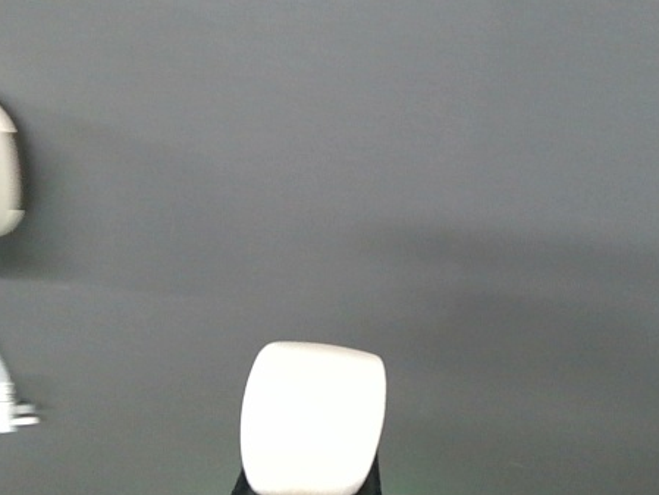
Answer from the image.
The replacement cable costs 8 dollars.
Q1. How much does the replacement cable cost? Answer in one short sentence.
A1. The replacement cable costs 8 dollars.

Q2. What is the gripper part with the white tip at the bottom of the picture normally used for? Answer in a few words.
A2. Gripping objects

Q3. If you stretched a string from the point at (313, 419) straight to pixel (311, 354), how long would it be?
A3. 21 mm

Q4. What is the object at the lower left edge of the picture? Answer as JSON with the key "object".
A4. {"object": "white plug with prongs"}

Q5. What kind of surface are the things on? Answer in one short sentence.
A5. They are on a plain, dark grey surface.

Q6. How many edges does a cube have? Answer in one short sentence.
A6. A cube has twelve edges.

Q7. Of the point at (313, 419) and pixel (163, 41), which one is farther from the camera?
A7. pixel (163, 41)

